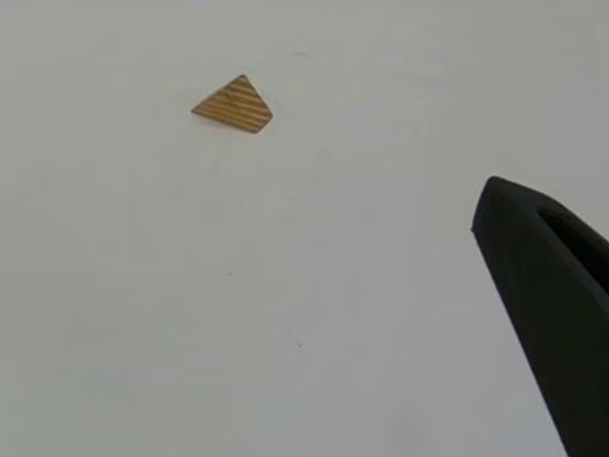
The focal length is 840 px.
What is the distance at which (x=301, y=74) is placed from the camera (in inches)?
23.58

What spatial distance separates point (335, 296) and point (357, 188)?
3.62 inches

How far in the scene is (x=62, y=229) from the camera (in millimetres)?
442

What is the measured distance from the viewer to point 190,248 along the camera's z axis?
44.3cm

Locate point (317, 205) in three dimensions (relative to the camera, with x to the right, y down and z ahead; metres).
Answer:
(0.005, -0.013, 0.485)

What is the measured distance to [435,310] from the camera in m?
0.430

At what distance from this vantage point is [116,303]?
0.405 metres

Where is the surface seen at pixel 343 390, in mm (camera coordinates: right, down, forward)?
(15, 72, 383)

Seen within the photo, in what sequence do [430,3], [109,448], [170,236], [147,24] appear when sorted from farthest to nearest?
[430,3] > [147,24] > [170,236] > [109,448]

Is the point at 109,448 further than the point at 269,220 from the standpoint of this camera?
No

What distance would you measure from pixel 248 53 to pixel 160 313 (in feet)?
0.897

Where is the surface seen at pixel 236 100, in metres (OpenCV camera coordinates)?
(-0.046, -0.084, 0.559)

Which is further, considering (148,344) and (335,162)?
(335,162)

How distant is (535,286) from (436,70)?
20.33 inches

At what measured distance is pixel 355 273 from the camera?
0.443 metres

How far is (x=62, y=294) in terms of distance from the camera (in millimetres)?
404

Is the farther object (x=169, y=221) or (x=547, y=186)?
(x=547, y=186)

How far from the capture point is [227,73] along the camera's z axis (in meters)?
0.590

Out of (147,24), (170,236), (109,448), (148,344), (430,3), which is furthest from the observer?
(430,3)

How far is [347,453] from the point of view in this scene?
0.356m

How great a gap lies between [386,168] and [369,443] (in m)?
0.203

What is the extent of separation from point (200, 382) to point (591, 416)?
28.3cm

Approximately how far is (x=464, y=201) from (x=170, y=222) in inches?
6.54
